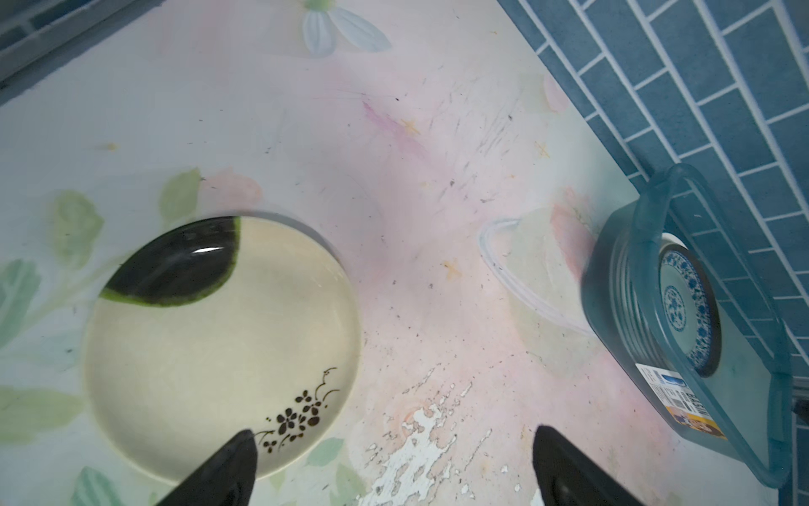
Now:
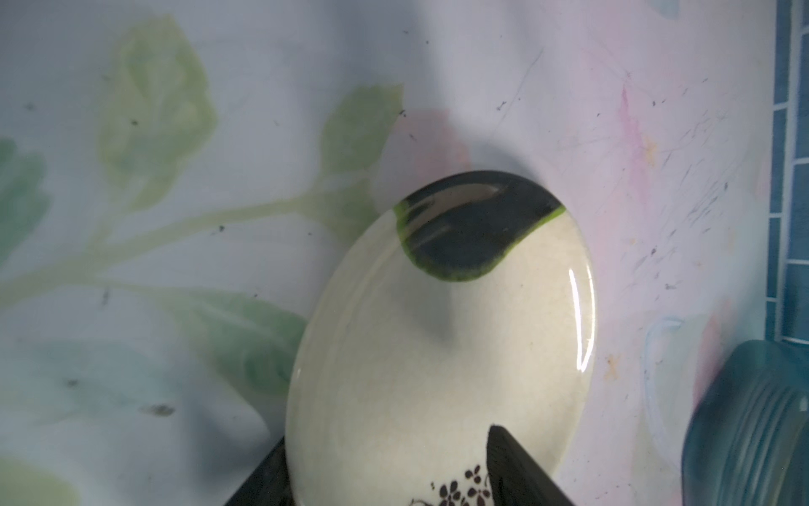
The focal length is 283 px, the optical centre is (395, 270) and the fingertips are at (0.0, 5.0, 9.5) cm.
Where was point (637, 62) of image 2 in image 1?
[368, 83]
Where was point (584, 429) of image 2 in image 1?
[444, 317]
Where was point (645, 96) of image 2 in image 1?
[386, 98]
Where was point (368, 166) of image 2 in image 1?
[191, 210]
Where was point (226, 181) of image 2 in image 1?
[116, 243]
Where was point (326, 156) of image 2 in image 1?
[165, 214]
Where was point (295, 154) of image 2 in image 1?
[148, 219]
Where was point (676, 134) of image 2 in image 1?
[431, 107]
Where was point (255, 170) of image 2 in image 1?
[129, 234]
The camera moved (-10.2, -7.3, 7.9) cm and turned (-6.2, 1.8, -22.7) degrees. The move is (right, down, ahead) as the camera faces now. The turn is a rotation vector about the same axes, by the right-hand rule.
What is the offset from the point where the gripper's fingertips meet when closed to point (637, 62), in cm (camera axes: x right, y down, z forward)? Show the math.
In image 1: (368, 83)
Lens distortion: small
With the camera's turn undone = (368, 83) rotated by (6.2, -1.8, 22.7) degrees = (443, 39)
Disparity in x = 443 - 637 = -194 px
Pixels from centre = 443 - 395 = 48 px
Depth = (focal length * move right - pixels from centre * move ahead) / disparity = (283 * (-10.2) - 48 * 7.9) / (-194) = (-2886.6 - 379.2) / (-194) = -3265.8 / (-194) = 16.8 cm
Right of the camera ≈ 14.4 cm
Down from the camera ≈ -11.6 cm
From the fingertips = (right, down, depth) - fingertips = (14.4, -11.6, 16.8) - (0.0, 5.0, 9.5) = (14.4, -16.6, 7.3) cm
Would closing now pinch that exact spot? no
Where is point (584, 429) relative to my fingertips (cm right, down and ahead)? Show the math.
In image 1: (444, 317)
Lens distortion: small
With the camera's turn undone = (444, 317) rotated by (6.2, -1.8, 22.7) degrees = (419, 300)
Disparity in x = 419 - 584 = -165 px
Pixels from centre = 419 - 395 = 24 px
Depth = (focal length * move right - pixels from centre * move ahead) / disparity = (283 * (-10.2) - 24 * 7.9) / (-165) = (-2886.6 - 189.6) / (-165) = -3076.2 / (-165) = 18.6 cm
Right of the camera ≈ 12.4 cm
Down from the camera ≈ 9.7 cm
From the fingertips = (right, down, depth) - fingertips = (12.4, 9.7, 18.6) - (0.0, 5.0, 9.5) = (12.4, 4.7, 9.1) cm
Would closing now pinch that exact spot? no
